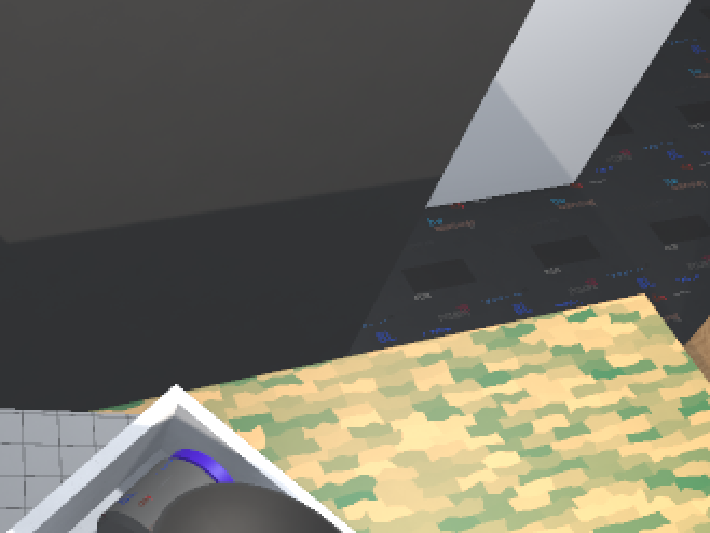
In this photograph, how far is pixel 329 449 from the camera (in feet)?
4.039

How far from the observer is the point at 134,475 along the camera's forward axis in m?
1.139

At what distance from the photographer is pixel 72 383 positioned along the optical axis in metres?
1.792

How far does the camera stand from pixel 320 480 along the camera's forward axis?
120.6 cm
